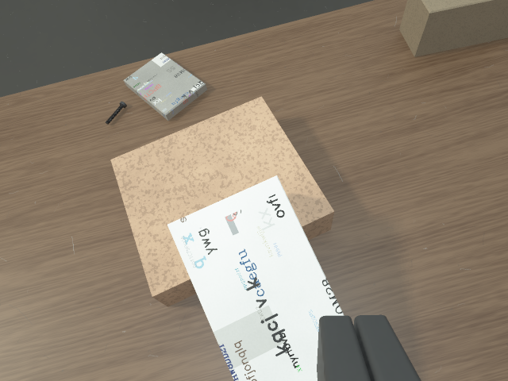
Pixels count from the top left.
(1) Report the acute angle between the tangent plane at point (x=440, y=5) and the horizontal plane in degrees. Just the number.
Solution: 1
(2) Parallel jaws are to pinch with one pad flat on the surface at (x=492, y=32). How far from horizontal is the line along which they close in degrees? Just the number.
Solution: 0
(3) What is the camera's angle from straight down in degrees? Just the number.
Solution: 29
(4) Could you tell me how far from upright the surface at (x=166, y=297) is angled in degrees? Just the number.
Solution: 0
